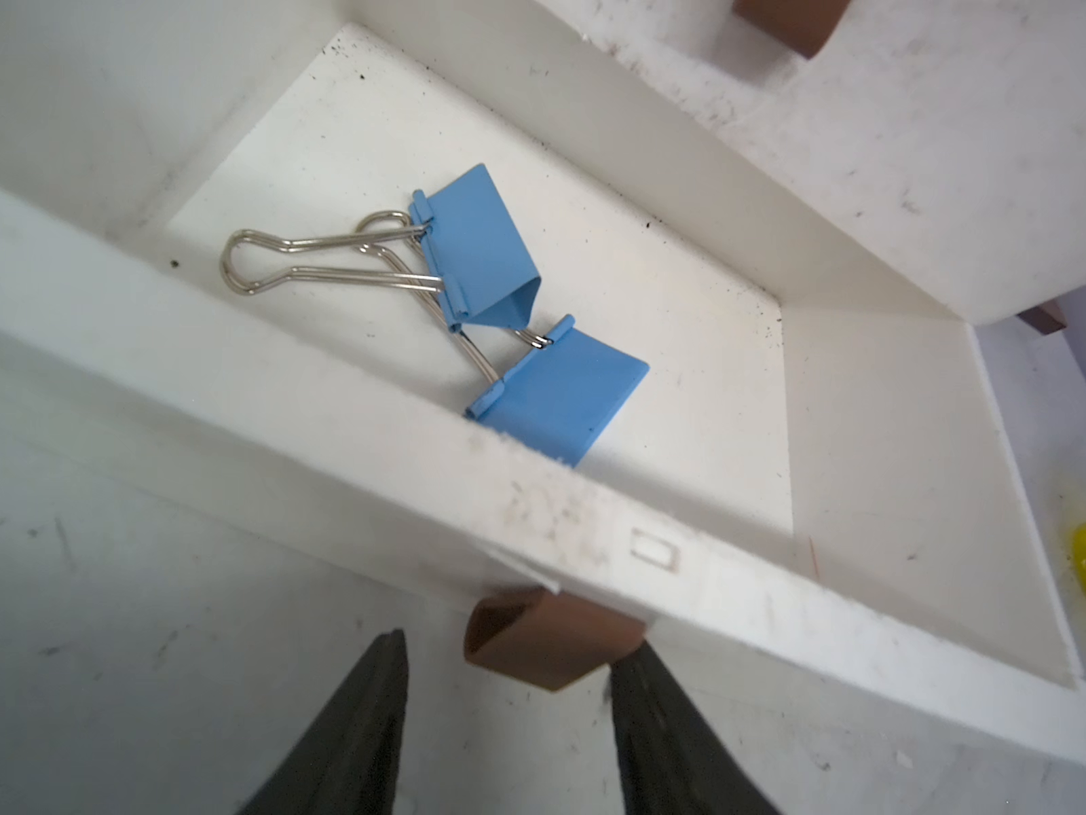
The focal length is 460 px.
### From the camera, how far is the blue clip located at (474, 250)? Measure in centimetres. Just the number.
13.7

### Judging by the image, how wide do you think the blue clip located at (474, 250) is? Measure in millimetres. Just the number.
28

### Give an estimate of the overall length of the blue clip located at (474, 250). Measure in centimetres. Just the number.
4.7

